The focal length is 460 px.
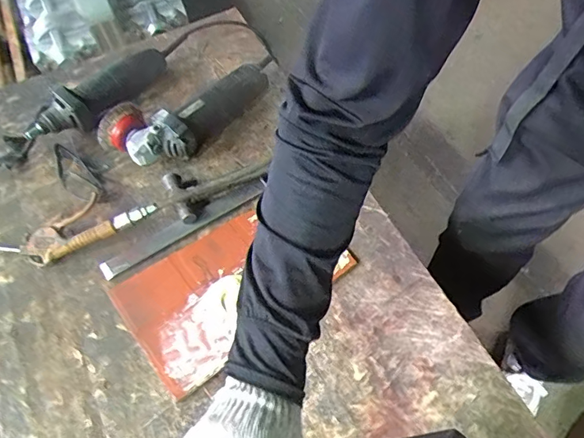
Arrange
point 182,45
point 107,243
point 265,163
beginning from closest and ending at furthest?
point 107,243 → point 265,163 → point 182,45

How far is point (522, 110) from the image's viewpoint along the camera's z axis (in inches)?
23.52

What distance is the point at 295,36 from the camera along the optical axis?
5.162 feet

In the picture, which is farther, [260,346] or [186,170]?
[186,170]

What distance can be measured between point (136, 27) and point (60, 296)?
3.335ft

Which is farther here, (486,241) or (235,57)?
(235,57)

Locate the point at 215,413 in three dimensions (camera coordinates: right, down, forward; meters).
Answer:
(-0.052, 0.130, 0.308)

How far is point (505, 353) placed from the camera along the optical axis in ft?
3.45

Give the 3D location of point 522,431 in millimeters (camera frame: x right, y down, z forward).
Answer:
(269, 248, 536)

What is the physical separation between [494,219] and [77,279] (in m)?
0.63

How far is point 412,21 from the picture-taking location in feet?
0.90

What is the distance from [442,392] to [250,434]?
353 millimetres

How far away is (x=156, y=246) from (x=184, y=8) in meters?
0.86

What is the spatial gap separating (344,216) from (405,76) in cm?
11.3

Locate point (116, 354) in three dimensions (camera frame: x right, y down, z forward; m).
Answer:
(-0.228, 0.176, 0.597)

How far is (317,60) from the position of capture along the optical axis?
33.9cm

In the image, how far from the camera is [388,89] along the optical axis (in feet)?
1.04

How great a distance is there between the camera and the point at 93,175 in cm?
74.9

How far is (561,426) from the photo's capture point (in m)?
0.99

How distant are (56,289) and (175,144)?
268 mm

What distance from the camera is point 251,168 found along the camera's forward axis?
71.8 cm

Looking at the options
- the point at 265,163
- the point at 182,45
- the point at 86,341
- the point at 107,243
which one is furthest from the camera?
the point at 182,45

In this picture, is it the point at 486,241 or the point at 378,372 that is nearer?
the point at 378,372
